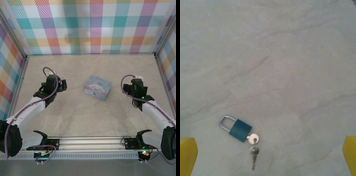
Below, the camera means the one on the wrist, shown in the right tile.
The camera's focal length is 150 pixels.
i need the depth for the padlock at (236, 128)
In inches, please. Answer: about 8.0 in
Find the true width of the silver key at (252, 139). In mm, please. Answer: about 15 mm
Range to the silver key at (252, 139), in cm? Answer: about 20.7 cm
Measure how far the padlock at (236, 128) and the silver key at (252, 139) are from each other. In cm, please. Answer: about 2.8 cm
